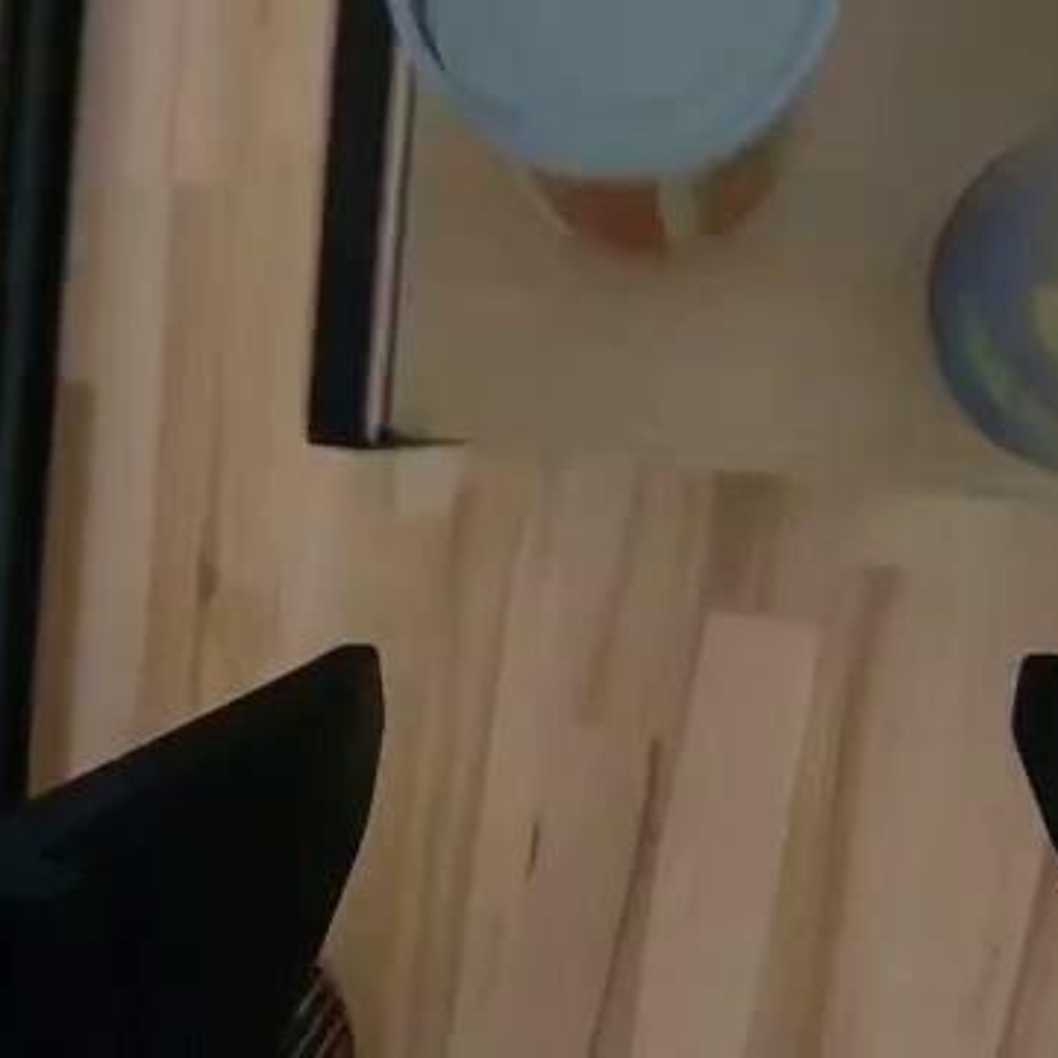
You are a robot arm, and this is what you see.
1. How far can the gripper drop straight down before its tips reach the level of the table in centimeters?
23.5 cm
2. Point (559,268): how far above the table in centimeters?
14.7 cm
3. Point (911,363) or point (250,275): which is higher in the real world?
Point (911,363)
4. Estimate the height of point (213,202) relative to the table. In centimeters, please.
0.0 cm
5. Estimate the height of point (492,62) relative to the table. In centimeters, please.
20.0 cm
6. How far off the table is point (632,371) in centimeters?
14.6 cm
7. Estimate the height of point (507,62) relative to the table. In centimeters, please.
20.0 cm
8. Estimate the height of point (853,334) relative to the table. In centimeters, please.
14.6 cm
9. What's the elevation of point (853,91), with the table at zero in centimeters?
14.6 cm
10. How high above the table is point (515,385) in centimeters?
14.7 cm
